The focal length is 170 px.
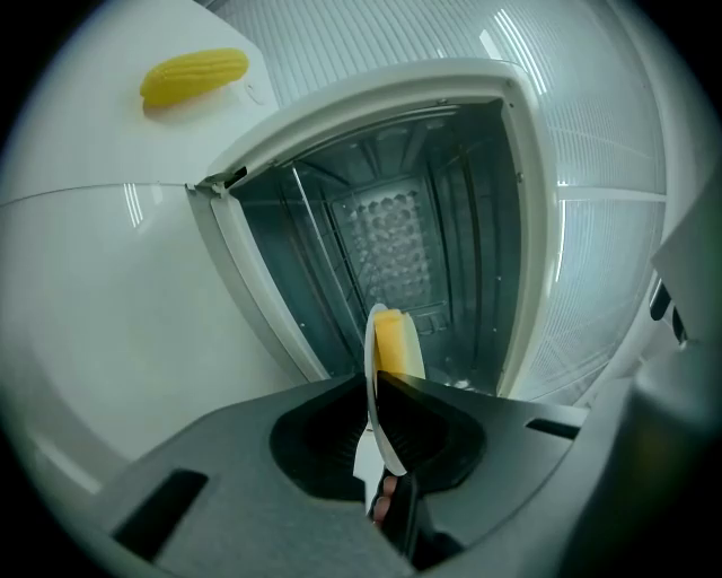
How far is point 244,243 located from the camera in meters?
0.12

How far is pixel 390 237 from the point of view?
1.145ft

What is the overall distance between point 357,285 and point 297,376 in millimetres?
236

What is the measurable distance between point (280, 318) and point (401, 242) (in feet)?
0.93

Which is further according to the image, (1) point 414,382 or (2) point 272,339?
(2) point 272,339

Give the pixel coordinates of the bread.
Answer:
[395, 344]

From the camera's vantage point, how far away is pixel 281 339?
0.529 feet

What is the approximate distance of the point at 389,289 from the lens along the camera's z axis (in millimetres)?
397

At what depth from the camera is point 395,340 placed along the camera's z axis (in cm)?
11.2

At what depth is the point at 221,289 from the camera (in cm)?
11.9

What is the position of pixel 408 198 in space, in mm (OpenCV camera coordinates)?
(84, -180, 307)

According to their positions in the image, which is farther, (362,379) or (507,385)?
(507,385)

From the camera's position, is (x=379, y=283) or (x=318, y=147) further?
(x=379, y=283)

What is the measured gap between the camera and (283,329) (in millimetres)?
159

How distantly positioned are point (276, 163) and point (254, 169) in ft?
0.06

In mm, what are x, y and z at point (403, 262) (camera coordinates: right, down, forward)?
(82, -60, 368)

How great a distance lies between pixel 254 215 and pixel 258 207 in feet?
0.04

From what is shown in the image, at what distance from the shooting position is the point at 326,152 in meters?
0.11
